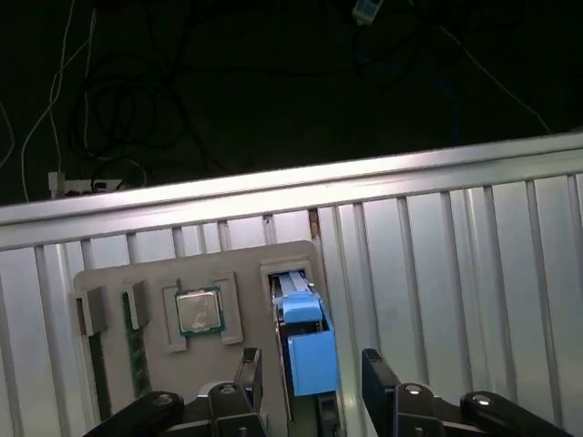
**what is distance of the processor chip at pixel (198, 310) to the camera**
29.3 cm

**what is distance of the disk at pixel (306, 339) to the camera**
15.7 cm

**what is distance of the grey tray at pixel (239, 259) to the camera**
30.7 cm

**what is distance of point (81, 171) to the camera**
113.3 cm

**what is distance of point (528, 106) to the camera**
117.7 cm

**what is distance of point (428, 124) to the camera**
116.3 cm

